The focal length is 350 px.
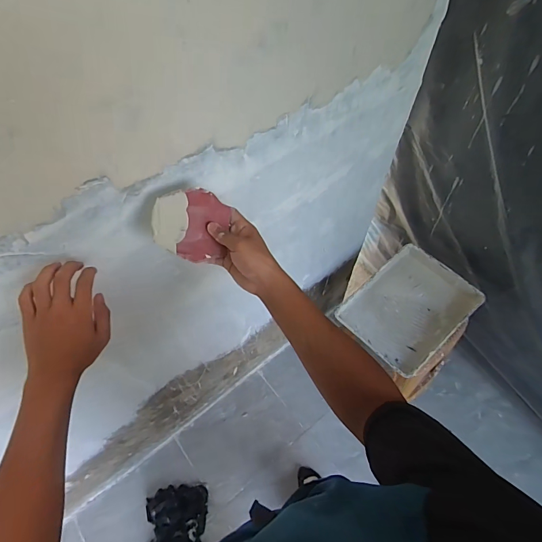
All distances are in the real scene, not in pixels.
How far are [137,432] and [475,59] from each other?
4.098ft

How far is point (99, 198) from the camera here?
43.6 centimetres

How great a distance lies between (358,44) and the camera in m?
0.526

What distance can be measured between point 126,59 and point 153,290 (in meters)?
0.379

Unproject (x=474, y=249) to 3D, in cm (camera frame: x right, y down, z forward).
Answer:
(58.7, -6.1, 101.1)

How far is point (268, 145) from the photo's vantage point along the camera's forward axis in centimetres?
55.9

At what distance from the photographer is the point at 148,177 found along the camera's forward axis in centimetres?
45.9

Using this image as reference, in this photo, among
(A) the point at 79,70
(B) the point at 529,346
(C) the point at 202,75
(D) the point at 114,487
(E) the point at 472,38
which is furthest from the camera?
(D) the point at 114,487

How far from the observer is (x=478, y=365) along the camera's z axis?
4.211ft

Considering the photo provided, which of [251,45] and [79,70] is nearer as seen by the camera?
[79,70]

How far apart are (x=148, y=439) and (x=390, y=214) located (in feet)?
3.623

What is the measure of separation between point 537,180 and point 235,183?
620 millimetres

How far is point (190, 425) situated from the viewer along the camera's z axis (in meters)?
1.300

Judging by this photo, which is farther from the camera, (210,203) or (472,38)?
(472,38)

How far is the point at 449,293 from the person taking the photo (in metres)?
1.029

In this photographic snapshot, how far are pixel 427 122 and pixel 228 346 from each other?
809mm

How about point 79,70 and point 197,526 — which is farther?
point 197,526

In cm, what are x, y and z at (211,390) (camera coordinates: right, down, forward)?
(-21.1, 42.5, 124.2)

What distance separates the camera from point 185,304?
0.748 metres

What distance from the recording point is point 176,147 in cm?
45.7

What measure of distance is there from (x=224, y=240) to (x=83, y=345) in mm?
213

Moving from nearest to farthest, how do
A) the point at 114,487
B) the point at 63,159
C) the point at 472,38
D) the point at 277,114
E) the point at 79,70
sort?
the point at 79,70, the point at 63,159, the point at 277,114, the point at 472,38, the point at 114,487

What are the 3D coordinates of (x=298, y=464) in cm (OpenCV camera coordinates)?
(9.6, 68.3, 123.7)
